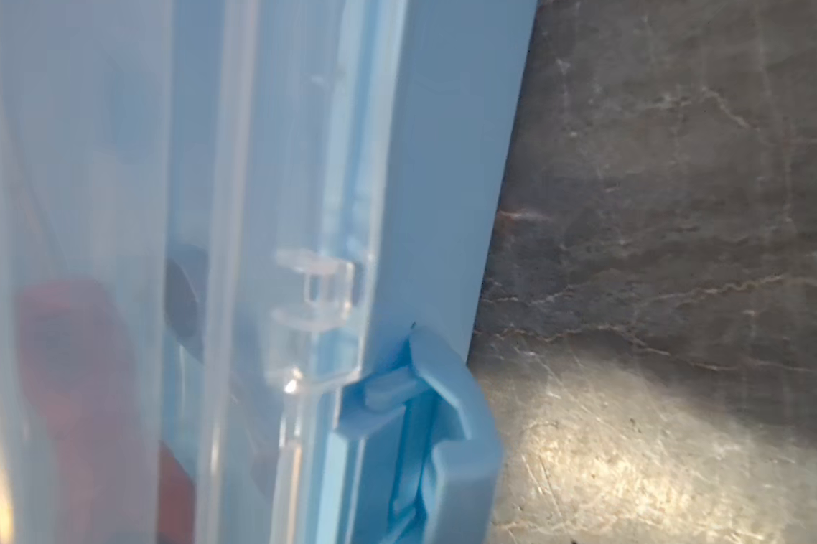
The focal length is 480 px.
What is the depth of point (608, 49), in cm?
11.9
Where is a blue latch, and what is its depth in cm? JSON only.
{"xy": [396, 514], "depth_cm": 10.5}
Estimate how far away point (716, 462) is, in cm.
12.5
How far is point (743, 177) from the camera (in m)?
0.11
